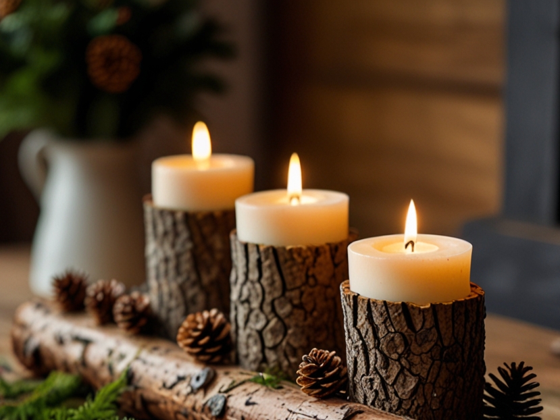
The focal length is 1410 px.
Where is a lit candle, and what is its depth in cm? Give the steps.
Position in the image: (410, 267)
Opposite edges: (348, 264), (468, 267)
Span in the image = sqrt((468 - 348)**2 + (267 - 264)**2) = 120 px
Real span ~ 7.4 cm
Depth = focal length * real span / span in the image = 1410 * 7.4 / 120 = 87.0 cm
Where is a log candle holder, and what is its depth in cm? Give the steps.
Position in the image: (417, 356)
Opposite edges: (346, 327), (484, 385)
Span in the image = sqrt((484 - 346)**2 + (385 - 327)**2) = 150 px
Real span ~ 9.3 cm
Depth = focal length * real span / span in the image = 1410 * 9.3 / 150 = 87.4 cm
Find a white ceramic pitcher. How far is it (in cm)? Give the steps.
Position in the image: (84, 208)
Opposite edges: (65, 140), (103, 277)
Span in the image = sqrt((103 - 65)**2 + (277 - 140)**2) = 142 px
Real span ~ 14.9 cm
Depth = focal length * real span / span in the image = 1410 * 14.9 / 142 = 148.0 cm
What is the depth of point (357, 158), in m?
1.817
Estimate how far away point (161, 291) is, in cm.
109.6
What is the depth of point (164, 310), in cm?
109.7
